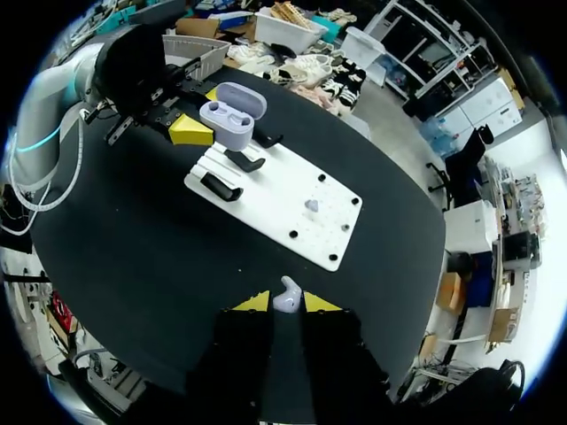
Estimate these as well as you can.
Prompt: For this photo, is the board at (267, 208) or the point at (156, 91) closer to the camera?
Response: the point at (156, 91)

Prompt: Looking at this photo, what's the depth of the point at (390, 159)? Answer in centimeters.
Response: 43.6 cm

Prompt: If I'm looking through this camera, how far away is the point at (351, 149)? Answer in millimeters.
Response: 393 mm

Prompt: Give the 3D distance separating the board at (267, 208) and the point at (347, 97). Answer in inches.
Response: 30.7 in

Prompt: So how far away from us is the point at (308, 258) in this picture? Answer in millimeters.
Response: 300 mm

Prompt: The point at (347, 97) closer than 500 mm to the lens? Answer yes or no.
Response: no

